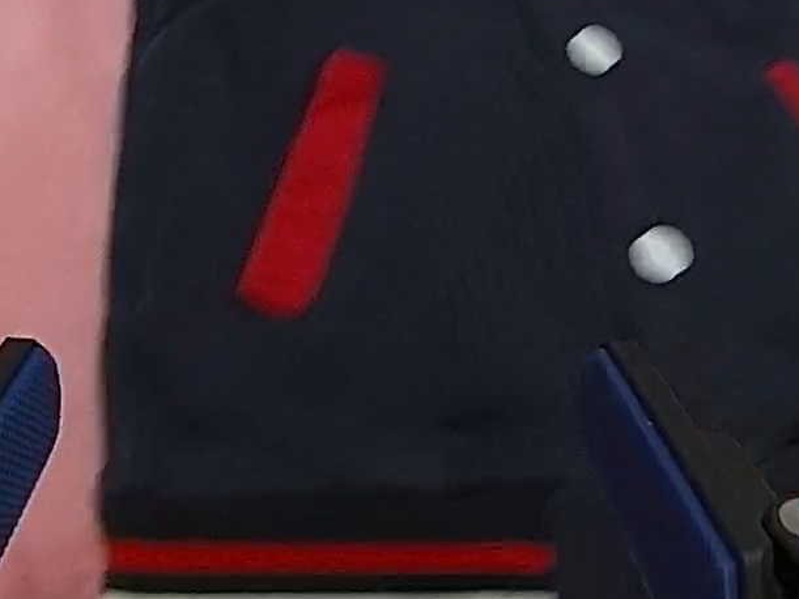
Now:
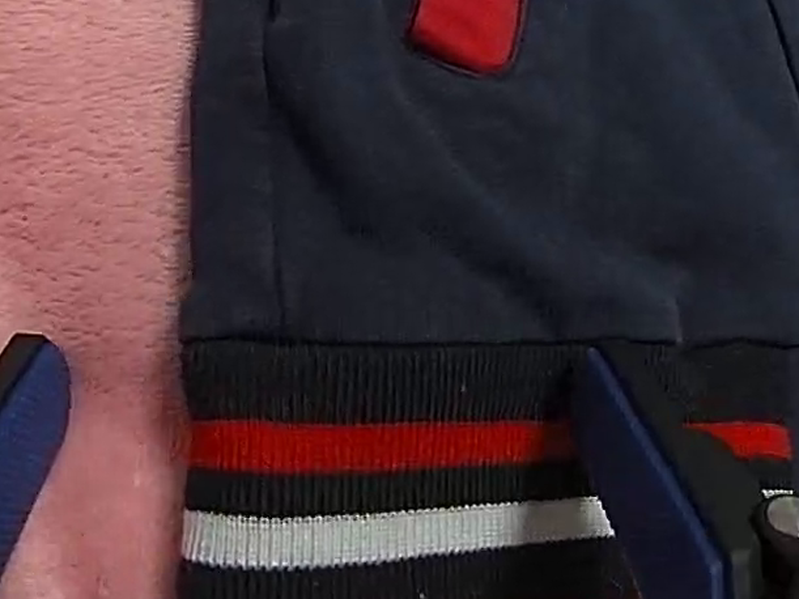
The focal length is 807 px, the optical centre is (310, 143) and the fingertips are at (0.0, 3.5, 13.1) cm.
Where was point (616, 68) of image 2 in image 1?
[420, 287]
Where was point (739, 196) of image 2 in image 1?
[519, 374]
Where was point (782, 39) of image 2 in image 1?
[596, 224]
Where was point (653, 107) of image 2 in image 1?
[441, 316]
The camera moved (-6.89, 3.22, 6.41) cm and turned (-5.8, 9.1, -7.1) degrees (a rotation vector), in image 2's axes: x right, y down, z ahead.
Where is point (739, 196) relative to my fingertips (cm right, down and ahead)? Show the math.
In image 1: (519, 374)
Lens distortion: too large to triangulate
Depth ≈ 14.3 cm
Right of the camera ≈ 8.5 cm
Down from the camera ≈ 1.1 cm
From the fingertips = (right, down, depth) − fingertips = (8.5, 1.1, 14.3) − (0.0, 3.5, 13.1) = (8.5, -2.4, 1.2) cm
Between the fingers? no
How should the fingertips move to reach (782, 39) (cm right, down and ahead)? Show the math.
In image 1: (596, 224)
Lens distortion: too large to triangulate
Depth ≈ 17.4 cm
Right of the camera ≈ 11.7 cm
Down from the camera ≈ -2.6 cm
From the fingertips = (right, down, depth) − fingertips = (11.7, -2.6, 17.4) − (0.0, 3.5, 13.1) = (11.7, -6.1, 4.3) cm
Between the fingers? no
